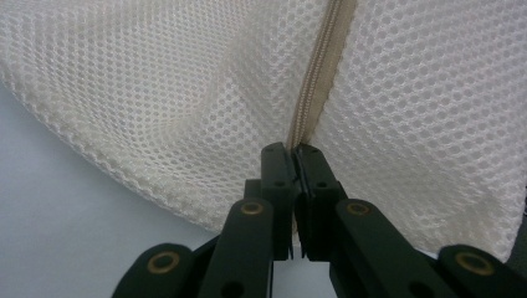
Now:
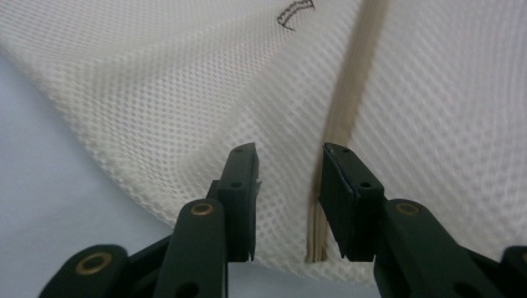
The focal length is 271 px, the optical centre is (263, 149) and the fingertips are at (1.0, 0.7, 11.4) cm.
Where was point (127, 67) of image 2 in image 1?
[79, 24]
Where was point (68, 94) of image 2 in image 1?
[7, 52]
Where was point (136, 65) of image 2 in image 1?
[90, 21]
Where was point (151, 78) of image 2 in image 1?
[109, 37]
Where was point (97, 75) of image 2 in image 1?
[40, 31]
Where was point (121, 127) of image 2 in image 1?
[83, 94]
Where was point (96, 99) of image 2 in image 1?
[43, 60]
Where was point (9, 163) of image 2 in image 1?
out of view
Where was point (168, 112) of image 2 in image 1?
[133, 75]
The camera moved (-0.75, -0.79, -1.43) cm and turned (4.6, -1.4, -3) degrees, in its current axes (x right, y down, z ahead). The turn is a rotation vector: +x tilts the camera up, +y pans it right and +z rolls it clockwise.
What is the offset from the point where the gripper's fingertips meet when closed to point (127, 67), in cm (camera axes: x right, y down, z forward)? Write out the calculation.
In image 1: (79, 24)
Lens distortion: small
Corrected for the turn = (79, 24) rotated by (-4.6, 1.4, 3) degrees = (100, 42)
Disparity in x = 100 − 127 = -27 px
Pixels from centre = 100 − 263 = -163 px
Depth = (focal length × move right − pixels from centre × move ahead) / disparity = (271 × (-0.75) − (-163) × (-1.43)) / (-27) = (-203.25 − 233.09) / (-27) = -436.34 / (-27) = 16.2 cm
Right of the camera = (x − centre x) × depth / focal length = (127 − 263) × 16.2 / 271 = -8.1 cm
Down from the camera = (y − centre y) × depth / focal length = (67 − 149) × 16.2 / 271 = -4.9 cm
From the fingertips = (right, down, depth) − fingertips = (-8.1, -4.9, 16.2) − (1.0, 0.7, 11.4) = (-9.1, -5.6, 4.8) cm
Between the fingers? no
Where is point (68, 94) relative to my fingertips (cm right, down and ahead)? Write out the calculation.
In image 1: (7, 52)
Lens distortion: small
Corrected for the turn = (7, 52) rotated by (-4.6, 1.4, 3) degrees = (30, 65)
Disparity in x = 30 − 68 = -38 px
Pixels from centre = 30 − 263 = -233 px
Depth = (focal length × move right − pixels from centre × move ahead) / disparity = (271 × (-0.75) − (-233) × (-1.43)) / (-38) = (-203.25 − 333.19) / (-38) = -536.44 / (-38) = 14.1 cm
Right of the camera ≈ -10.3 cm
Down from the camera ≈ -2.9 cm
From the fingertips = (right, down, depth) − fingertips = (-10.3, -2.9, 14.1) − (1.0, 0.7, 11.4) = (-11.3, -3.6, 2.7) cm
Between the fingers? no
